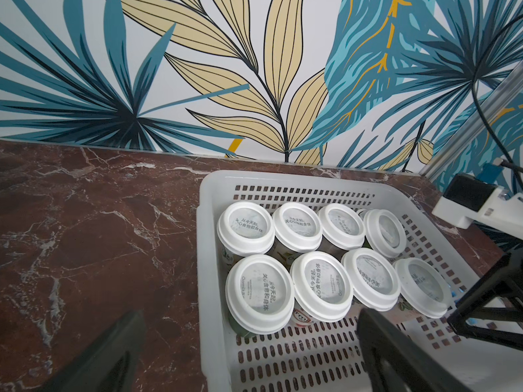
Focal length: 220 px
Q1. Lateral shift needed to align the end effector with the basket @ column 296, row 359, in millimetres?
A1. The arm's lateral step to align the jaws with the basket @ column 296, row 359 is 54 mm right.

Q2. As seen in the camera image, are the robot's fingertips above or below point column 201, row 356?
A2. In the camera image, the robot's fingertips are above point column 201, row 356.

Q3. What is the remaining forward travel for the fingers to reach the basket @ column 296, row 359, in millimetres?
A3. The gripper's remaining advance to be level with the basket @ column 296, row 359 is 88 mm.

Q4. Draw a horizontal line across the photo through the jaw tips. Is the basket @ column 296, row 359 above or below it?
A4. The basket @ column 296, row 359 appears below the jaw tips in the photo.

